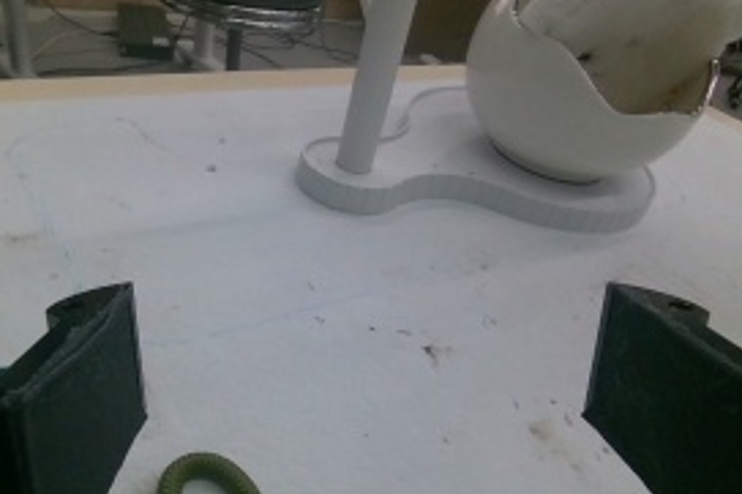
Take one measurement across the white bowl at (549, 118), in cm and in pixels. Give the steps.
Physical span ≈ 12.2 cm
Edges: (468, 56), (679, 138)
Apparent span = √((679 − 468)² + (138 − 56)²) = 226 px
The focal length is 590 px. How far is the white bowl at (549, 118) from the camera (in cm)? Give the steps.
Depth = focal length × physical span / apparent span = 590 × 12.2 / 226 = 31.8 cm
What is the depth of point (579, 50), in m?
0.303
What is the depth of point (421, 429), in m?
0.211
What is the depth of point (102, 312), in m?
0.092
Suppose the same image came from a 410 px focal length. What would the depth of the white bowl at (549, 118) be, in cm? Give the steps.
Depth = focal length × physical span / apparent span = 410 × 12.2 / 226 = 22.1 cm
